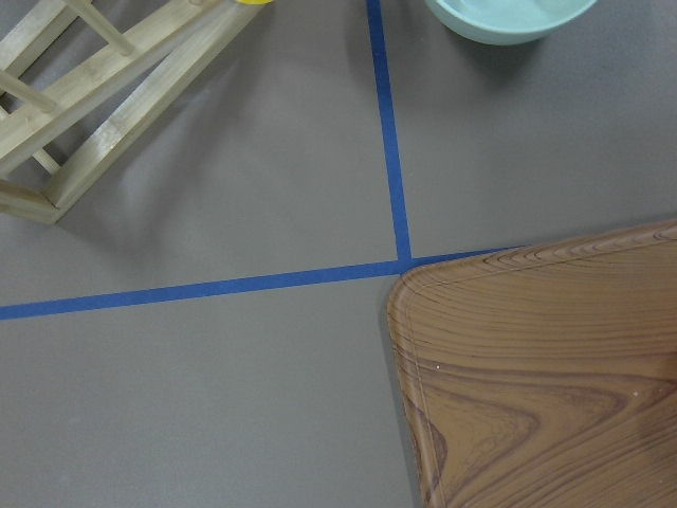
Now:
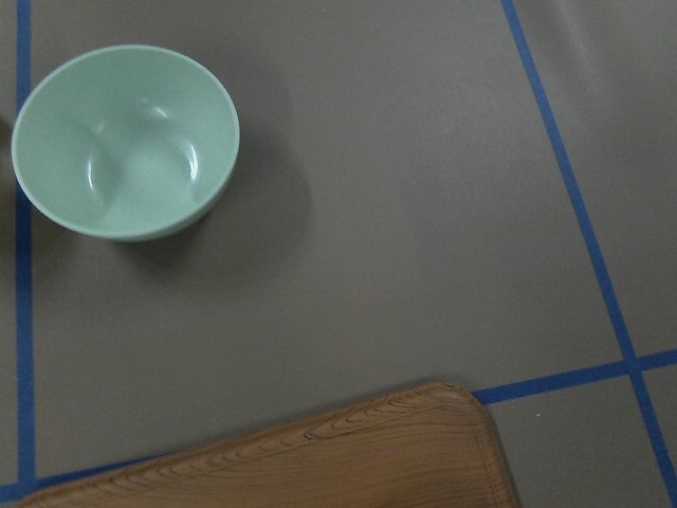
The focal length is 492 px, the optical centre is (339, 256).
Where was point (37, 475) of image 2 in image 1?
[412, 255]
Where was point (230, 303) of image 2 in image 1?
[574, 113]
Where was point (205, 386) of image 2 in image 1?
[553, 189]
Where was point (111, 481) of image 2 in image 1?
[485, 261]
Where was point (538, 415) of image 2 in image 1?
out of view
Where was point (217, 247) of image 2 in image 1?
[560, 58]
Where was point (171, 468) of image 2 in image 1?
[537, 254]
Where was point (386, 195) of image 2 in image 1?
out of view
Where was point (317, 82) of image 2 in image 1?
out of view
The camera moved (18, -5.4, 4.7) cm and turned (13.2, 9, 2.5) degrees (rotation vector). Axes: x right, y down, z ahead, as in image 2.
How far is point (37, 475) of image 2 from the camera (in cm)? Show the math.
Match in image 1: (412, 255)
Lens distortion: small
With the camera's turn undone = (412, 255) rotated by (-13.2, -9, -2.5) degrees = (337, 368)
Parallax in x = 337 - 37 = 300 px
Pixels from centre = 337 - 339 = -2 px
Depth = (focal length * move right - pixels from centre * move ahead) / parallax = (492 * 18 - (-2) * 4.7) / 300 = (8856 - (-9.4)) / 300 = 8865.4 / 300 = 29.6 cm
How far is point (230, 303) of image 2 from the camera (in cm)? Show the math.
Match in image 1: (574, 113)
Lens distortion: small
With the camera's turn undone = (574, 113) rotated by (-13.2, -9, -2.5) degrees = (474, 227)
Parallax in x = 474 - 230 = 244 px
Pixels from centre = 474 - 339 = 135 px
Depth = (focal length * move right - pixels from centre * move ahead) / parallax = (492 * 18 - 135 * 4.7) / 244 = (8856 - 634.5) / 244 = 8221.5 / 244 = 33.7 cm
